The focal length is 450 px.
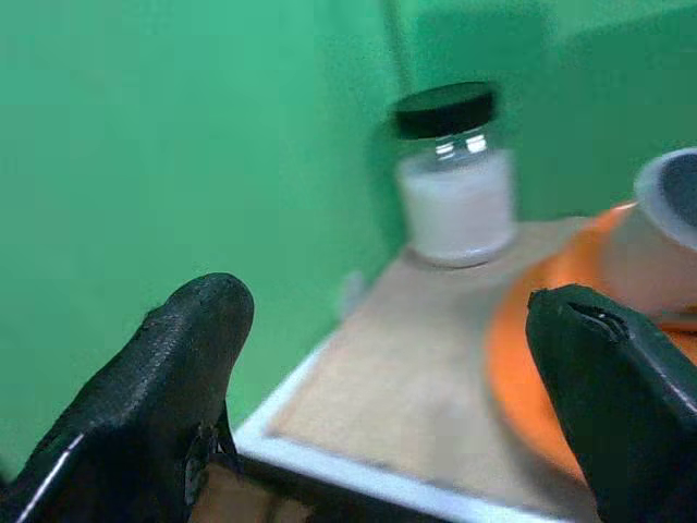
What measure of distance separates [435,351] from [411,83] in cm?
28.2

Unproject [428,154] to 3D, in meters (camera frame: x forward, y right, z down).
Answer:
(0.388, 0.066, -0.095)

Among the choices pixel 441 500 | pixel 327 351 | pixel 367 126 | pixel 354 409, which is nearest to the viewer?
pixel 441 500

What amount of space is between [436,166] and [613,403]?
13.28 inches

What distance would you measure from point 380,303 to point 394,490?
0.180 metres

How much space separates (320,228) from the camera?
1.224 feet

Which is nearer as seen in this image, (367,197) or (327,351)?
(327,351)

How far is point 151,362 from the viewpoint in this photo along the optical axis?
65mm

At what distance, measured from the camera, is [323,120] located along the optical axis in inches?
14.59

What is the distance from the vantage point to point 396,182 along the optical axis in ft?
1.504

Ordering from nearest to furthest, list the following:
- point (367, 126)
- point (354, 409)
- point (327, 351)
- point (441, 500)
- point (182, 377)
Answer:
point (182, 377)
point (441, 500)
point (354, 409)
point (327, 351)
point (367, 126)

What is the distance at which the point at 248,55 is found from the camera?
30.9cm

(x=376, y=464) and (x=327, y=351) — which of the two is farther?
(x=327, y=351)

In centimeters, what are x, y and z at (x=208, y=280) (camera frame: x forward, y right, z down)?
(8.8, -2.8, 0.4)

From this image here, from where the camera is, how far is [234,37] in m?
0.299

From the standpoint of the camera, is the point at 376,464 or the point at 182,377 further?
the point at 376,464

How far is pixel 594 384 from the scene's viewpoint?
0.076 meters

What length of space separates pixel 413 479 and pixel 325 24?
0.345 metres

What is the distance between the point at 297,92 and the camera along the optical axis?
346mm

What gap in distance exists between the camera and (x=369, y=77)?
415mm

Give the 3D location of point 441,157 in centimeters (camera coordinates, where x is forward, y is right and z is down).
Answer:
(38.6, 7.7, -9.1)

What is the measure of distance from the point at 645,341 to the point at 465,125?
33.3 centimetres

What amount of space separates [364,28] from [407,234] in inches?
8.07
